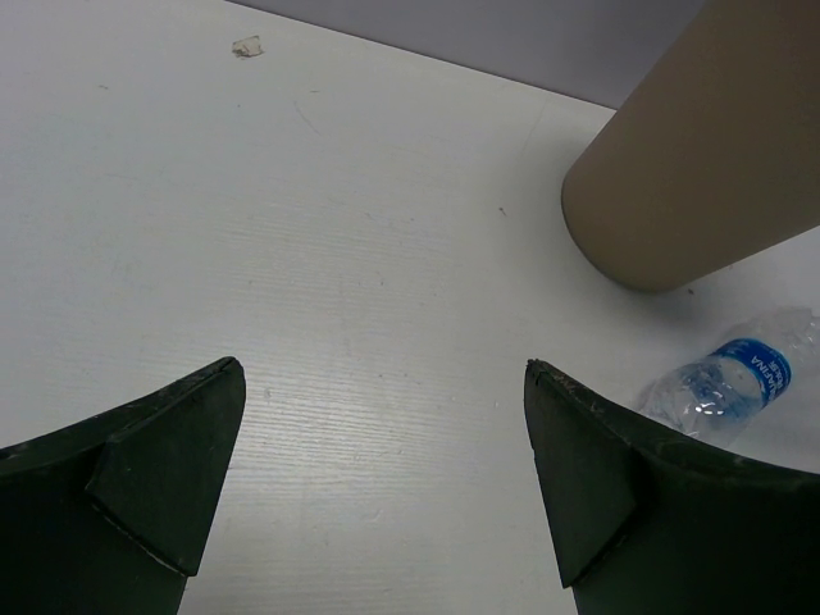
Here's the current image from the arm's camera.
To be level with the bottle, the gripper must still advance 11 centimetres.
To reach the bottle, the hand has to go right.
